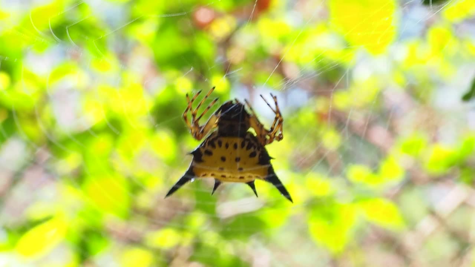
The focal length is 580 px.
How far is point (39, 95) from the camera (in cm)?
35.9
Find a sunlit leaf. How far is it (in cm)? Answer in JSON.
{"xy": [42, 238], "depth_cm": 35.7}
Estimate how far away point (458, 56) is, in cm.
38.3
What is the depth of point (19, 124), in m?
0.355
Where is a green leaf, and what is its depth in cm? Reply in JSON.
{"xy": [332, 225], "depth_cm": 37.8}
